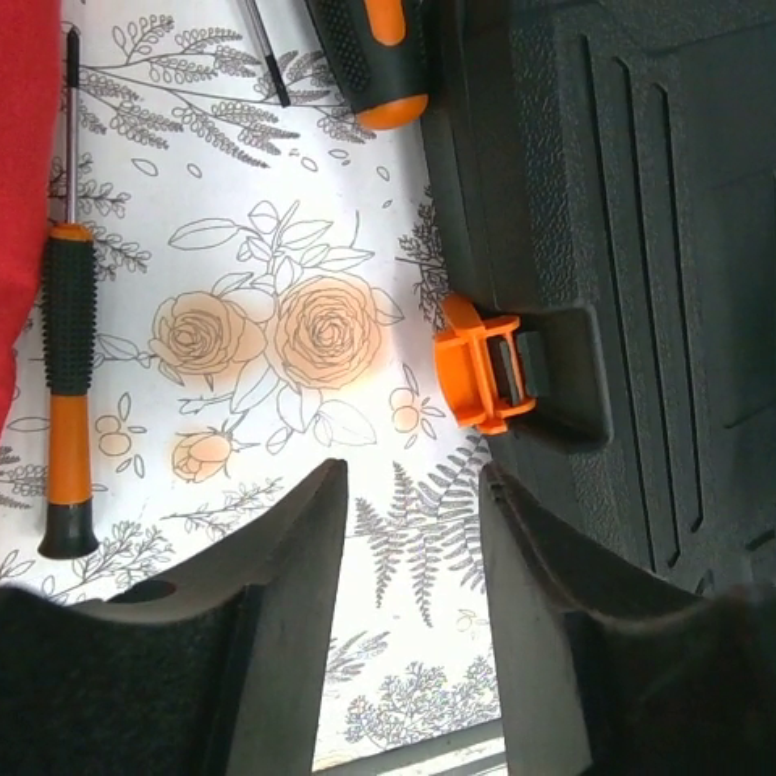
To place the thin screwdriver at pixel 68,404 at the thicker screwdriver handle at pixel 374,55, the robot would have to move it horizontally to the right in the image.
The answer for where the thin screwdriver at pixel 68,404 is vertically in the image relative to the thicker screwdriver handle at pixel 374,55 is down.
